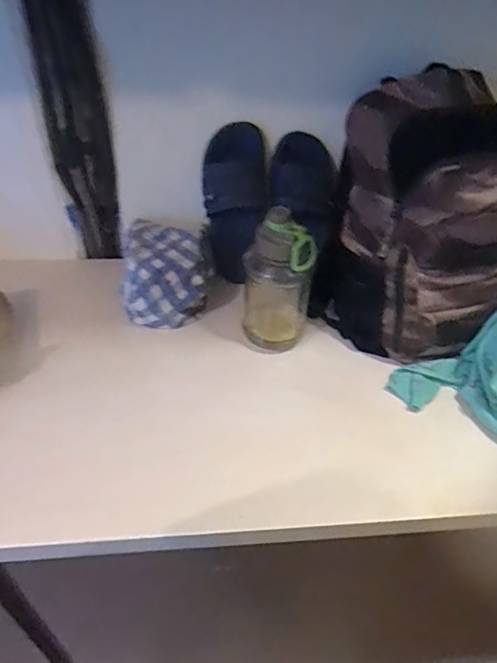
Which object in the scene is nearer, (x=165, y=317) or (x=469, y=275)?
(x=469, y=275)

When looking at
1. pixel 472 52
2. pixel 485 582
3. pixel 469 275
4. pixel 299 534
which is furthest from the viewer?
pixel 485 582

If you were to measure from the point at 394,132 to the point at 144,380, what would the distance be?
54.2cm

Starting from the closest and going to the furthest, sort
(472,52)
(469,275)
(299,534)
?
(299,534), (469,275), (472,52)

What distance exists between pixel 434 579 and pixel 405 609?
11.9 cm

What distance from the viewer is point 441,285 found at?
0.733m

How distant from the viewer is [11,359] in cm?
78.3

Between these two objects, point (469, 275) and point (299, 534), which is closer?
point (299, 534)

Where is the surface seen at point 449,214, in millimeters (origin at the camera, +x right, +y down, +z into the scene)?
(277, -160, 660)

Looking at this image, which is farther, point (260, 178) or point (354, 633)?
point (354, 633)

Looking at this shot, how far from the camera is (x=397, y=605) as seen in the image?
4.438 feet

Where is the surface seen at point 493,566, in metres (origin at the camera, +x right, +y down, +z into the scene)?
(0.670, 0.642, 1.313)

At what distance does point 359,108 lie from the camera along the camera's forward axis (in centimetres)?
73.6

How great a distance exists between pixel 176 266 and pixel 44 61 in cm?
41.9

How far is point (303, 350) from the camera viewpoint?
0.834 metres

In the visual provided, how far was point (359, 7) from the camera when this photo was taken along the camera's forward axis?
797mm

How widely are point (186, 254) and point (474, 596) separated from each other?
3.984 feet

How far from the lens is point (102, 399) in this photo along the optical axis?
778 millimetres

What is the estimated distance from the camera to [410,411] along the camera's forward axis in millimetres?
748

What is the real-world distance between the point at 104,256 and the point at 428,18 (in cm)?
73.8

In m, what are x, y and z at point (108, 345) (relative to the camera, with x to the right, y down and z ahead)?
(-0.247, 0.025, 0.849)

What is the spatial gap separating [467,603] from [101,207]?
1381mm

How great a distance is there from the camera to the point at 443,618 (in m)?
1.329
